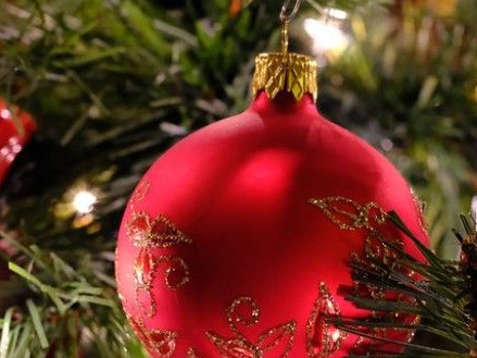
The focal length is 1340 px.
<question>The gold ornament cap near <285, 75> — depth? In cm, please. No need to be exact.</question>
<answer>~29 centimeters.</answer>
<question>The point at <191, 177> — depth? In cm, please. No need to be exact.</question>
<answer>~27 centimeters.</answer>
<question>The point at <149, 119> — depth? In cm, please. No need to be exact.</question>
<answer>~38 centimeters.</answer>
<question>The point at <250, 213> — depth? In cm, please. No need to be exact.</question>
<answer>~27 centimeters.</answer>
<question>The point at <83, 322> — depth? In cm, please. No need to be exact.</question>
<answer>~33 centimeters.</answer>
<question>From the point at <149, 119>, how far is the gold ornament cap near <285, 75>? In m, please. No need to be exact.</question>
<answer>~0.09 meters.</answer>
